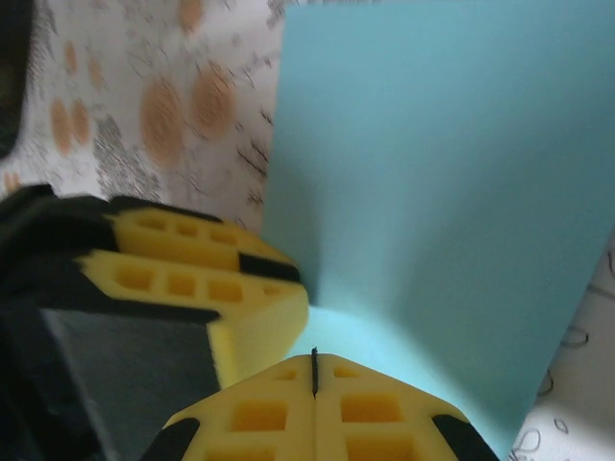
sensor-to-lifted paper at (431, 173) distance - 3.7 inches.
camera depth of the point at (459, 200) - 3.6 inches.
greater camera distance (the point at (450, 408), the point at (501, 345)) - The point at (501, 345).
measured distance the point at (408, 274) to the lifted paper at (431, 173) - 1.1 inches.
